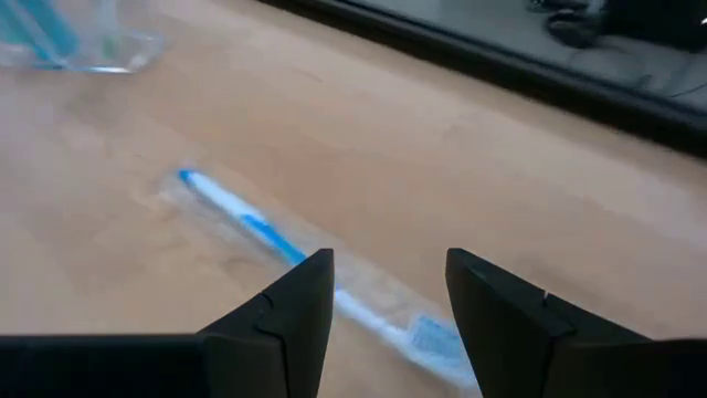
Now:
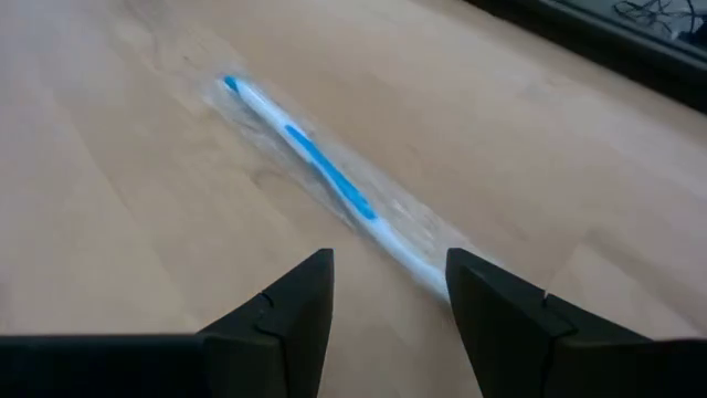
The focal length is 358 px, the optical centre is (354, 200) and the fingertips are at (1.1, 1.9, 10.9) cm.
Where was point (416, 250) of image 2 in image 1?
[376, 311]
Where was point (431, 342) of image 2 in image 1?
[404, 396]
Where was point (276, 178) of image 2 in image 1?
[244, 264]
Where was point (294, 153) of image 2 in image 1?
[254, 238]
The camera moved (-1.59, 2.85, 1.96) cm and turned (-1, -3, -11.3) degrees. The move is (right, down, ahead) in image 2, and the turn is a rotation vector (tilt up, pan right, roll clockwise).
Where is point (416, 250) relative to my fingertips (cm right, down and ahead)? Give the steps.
Match in image 1: (376, 311)
Lens distortion: small
Corrected for the turn = (376, 311) rotated by (1, 3, 11.3) degrees = (373, 309)
Disparity in y = 309 − 250 = 59 px
Pixels from centre = 309 − 200 = 109 px
Depth = (focal length × move down − pixels from centre × move ahead) / disparity = (358 × 2.85 − 109 × 1.96) / 59 = (1020.3 − 213.64) / 59 = 806.66 / 59 = 13.7 cm
Right of the camera = (x − centre x) × depth / focal length = (416 − 354) × 13.7 / 358 = 2.4 cm
Down from the camera = (y − centre y) × depth / focal length = (250 − 200) × 13.7 / 358 = 1.9 cm
Offset = (right, down, depth) − fingertips = (2.4, 1.9, 13.7) − (1.1, 1.9, 10.9) = (1.3, 0.0, 2.8) cm
Between the fingers? no
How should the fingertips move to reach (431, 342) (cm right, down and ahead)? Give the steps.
Match in image 1: (404, 396)
Lens distortion: small
Corrected for the turn = (404, 396) rotated by (1, 3, 11.3) degrees = (384, 397)
Disparity in y = 397 − 342 = 55 px
Pixels from centre = 397 − 200 = 197 px
Depth = (focal length × move down − pixels from centre × move ahead) / disparity = (358 × 2.85 − 197 × 1.96) / 55 = (1020.3 − 386.12) / 55 = 634.18 / 55 = 11.5 cm
Right of the camera = (x − centre x) × depth / focal length = (431 − 354) × 11.5 / 358 = 2.5 cm
Down from the camera = (y − centre y) × depth / focal length = (342 − 200) × 11.5 / 358 = 4.6 cm
Offset = (right, down, depth) − fingertips = (2.5, 4.6, 11.5) − (1.1, 1.9, 10.9) = (1.4, 2.7, 0.6) cm
Between the fingers? no
